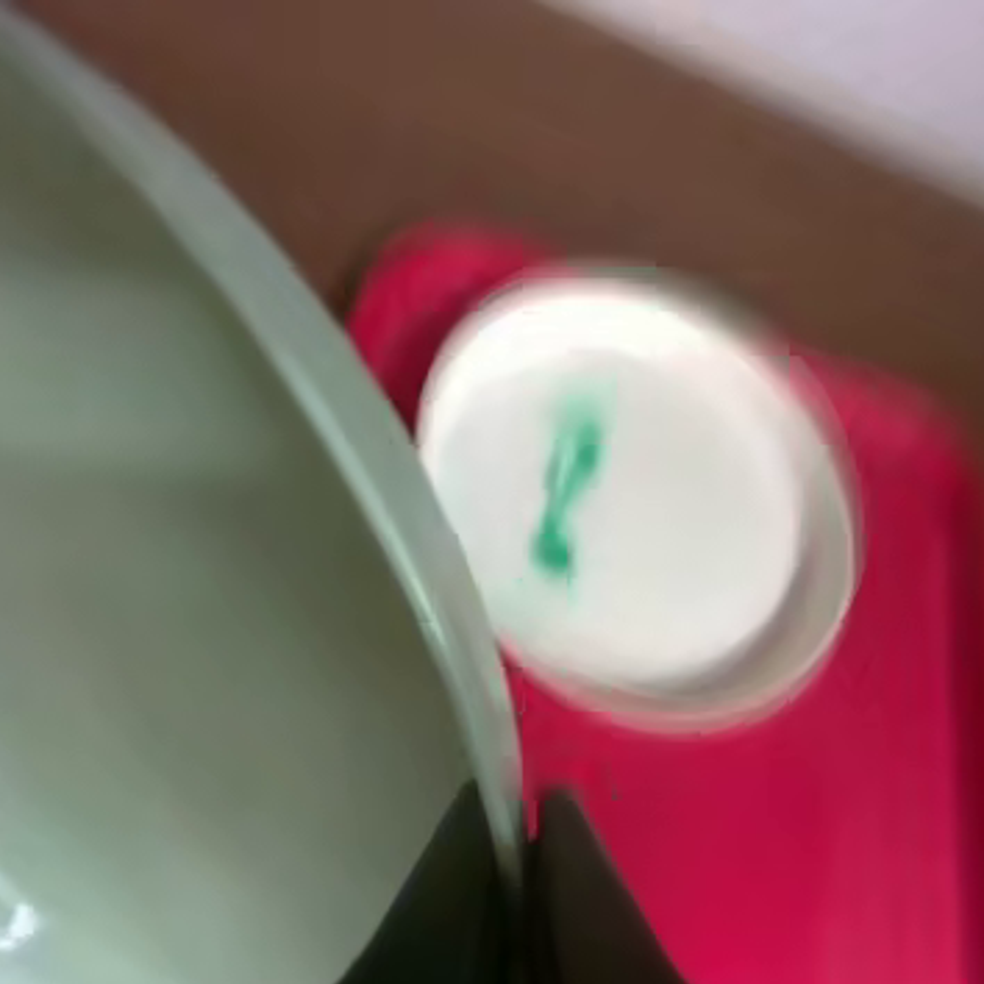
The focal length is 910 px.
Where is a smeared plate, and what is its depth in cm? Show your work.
Position in the image: (640, 501)
Endpoints: (552, 273), (742, 721)
Span in the image = sqrt((742 - 552)^2 + (721 - 273)^2) = 487 px
Real span: about 20.2 cm
Distance from the camera = focal length * real span / span in the image = 910 * 20.2 / 487 = 37.7 cm
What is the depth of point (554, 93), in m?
0.472
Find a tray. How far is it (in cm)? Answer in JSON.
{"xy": [857, 838], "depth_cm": 34.1}
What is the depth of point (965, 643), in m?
0.398
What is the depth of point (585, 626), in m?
0.339
